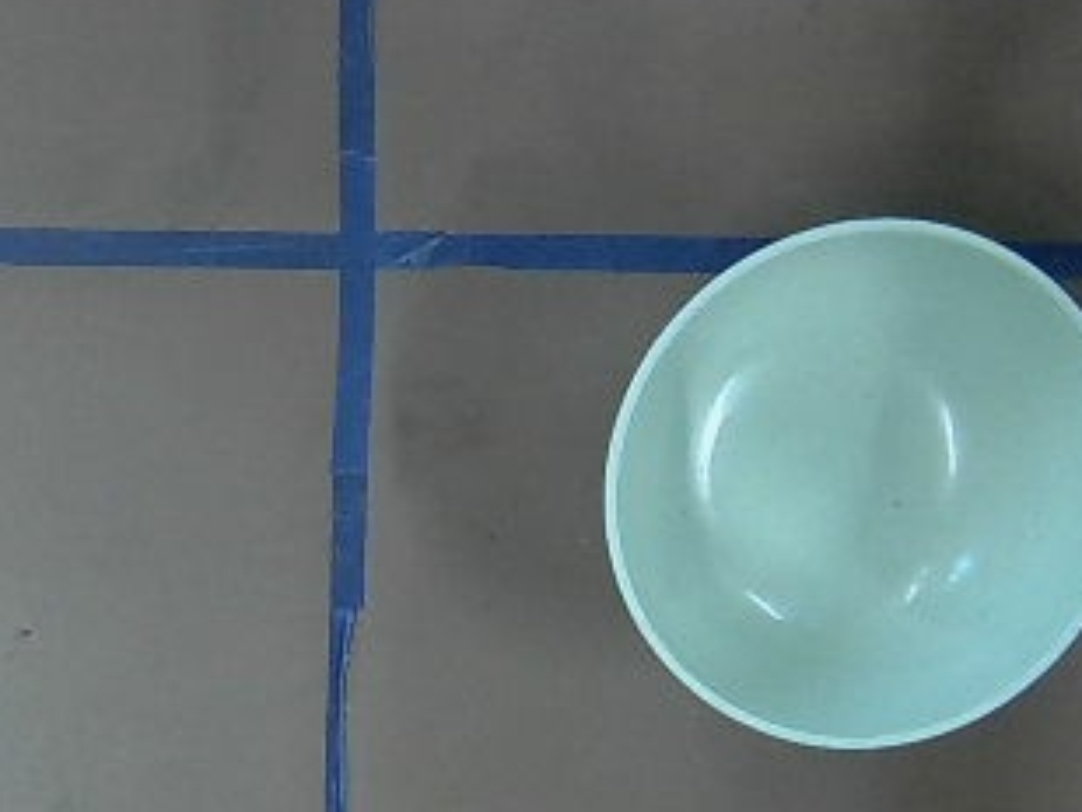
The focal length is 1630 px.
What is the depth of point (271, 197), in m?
0.450
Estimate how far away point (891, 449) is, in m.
0.461
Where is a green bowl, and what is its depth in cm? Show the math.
Location: (870, 446)
Edge pixels: (870, 222), (870, 747)
Size in pixels = 747 − 222 = 525 px
True size ≈ 13.4 cm
Depth = focal length × true size ÷ size in pixels = 1630 × 13.4 ÷ 525 = 41.6 cm
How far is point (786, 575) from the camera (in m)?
0.467
